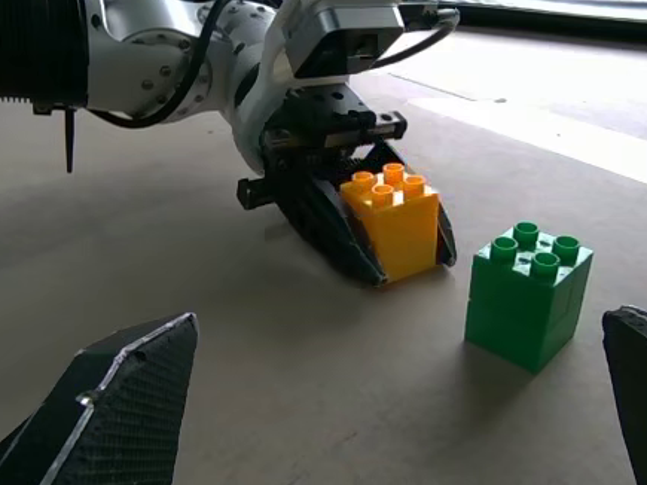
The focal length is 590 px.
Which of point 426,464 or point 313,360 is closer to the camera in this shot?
point 426,464

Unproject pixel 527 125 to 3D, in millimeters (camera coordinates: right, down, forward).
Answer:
(145, -83, 417)

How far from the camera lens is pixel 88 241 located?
1.001 ft

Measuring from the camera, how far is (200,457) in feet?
0.601

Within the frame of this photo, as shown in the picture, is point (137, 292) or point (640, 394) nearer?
point (640, 394)

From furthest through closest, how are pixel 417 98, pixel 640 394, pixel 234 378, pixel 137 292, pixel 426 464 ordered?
pixel 417 98 > pixel 137 292 > pixel 234 378 > pixel 426 464 > pixel 640 394

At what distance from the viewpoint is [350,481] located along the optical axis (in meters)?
0.171

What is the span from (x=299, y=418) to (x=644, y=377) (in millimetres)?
130

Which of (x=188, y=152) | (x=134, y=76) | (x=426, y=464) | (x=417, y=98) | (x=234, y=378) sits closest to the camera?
(x=426, y=464)

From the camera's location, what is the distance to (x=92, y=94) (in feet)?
1.032

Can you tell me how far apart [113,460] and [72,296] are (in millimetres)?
215

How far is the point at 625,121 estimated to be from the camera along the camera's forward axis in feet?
1.372

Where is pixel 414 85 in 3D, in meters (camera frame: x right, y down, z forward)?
(0.079, -0.136, 0.514)

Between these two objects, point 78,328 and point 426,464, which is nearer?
point 426,464

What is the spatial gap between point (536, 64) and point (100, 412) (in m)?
0.581

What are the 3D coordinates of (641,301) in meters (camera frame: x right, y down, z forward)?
(0.131, 0.024, 0.236)

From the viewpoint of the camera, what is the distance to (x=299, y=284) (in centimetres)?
26.4

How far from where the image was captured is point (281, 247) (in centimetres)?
29.3

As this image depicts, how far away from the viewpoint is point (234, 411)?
0.652ft

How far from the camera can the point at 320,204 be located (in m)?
0.270

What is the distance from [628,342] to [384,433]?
0.112m

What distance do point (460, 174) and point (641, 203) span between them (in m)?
0.101

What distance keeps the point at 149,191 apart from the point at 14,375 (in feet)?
0.491
